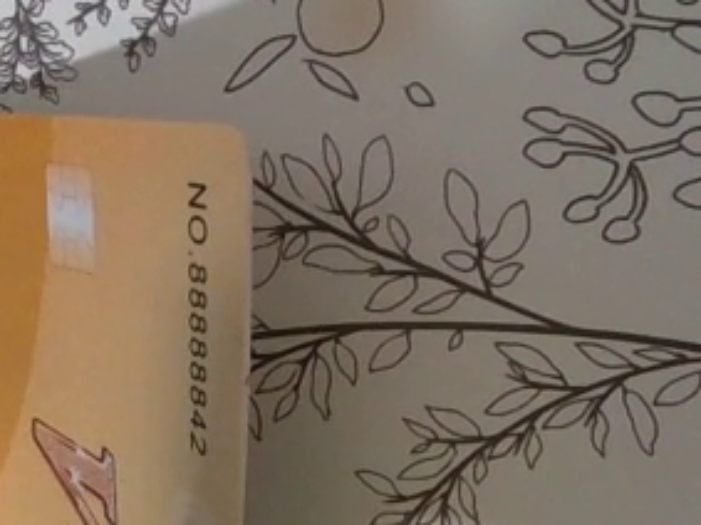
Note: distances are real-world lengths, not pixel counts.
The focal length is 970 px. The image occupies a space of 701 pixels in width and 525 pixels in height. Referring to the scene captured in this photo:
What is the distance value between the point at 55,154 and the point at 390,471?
5.0 cm

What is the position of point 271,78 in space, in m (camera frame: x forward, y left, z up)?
(0.104, 0.009, 0.020)

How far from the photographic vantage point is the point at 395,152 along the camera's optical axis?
4.06 inches

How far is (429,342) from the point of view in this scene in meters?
0.106

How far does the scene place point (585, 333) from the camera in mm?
103

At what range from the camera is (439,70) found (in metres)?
0.101

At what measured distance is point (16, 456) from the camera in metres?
0.109

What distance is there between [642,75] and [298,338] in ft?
0.146

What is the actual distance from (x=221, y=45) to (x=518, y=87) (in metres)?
0.031

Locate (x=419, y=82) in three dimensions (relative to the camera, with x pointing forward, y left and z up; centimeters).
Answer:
(10.1, -0.7, 1.8)

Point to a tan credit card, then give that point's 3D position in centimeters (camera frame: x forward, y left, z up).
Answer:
[92,375], at (9.7, 2.7, -1.2)

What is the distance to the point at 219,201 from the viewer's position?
8.3 centimetres

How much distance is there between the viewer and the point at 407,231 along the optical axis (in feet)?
0.342

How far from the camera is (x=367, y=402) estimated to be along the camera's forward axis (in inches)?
4.28
